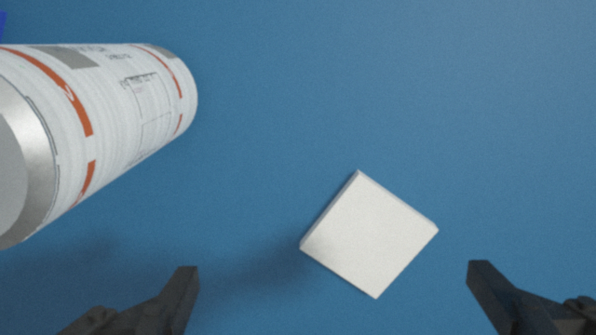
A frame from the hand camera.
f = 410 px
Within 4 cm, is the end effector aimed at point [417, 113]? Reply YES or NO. NO
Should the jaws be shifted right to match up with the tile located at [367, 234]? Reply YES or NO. YES
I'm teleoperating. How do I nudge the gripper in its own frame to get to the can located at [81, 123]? To land the fingertips on the can located at [81, 123], translate the gripper 7.1 cm left, 5.3 cm up and 0.5 cm back.
